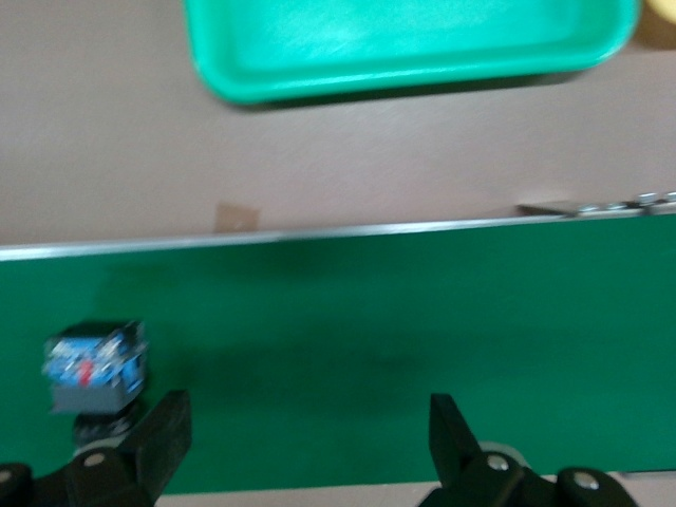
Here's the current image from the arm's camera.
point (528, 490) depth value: 9.9 cm.
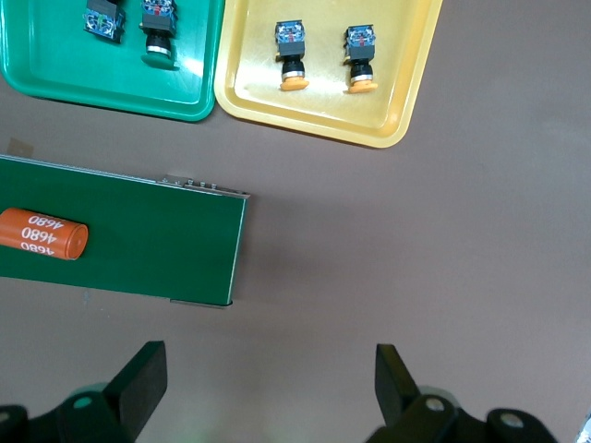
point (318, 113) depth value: 50.0 cm.
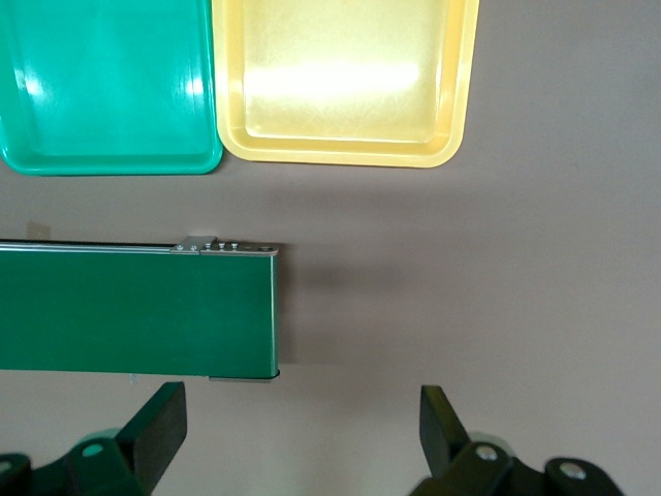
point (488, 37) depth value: 42.4 cm.
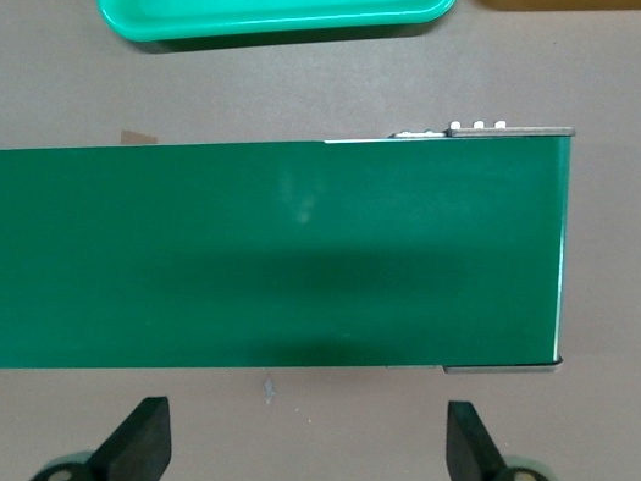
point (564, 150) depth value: 28.6 cm.
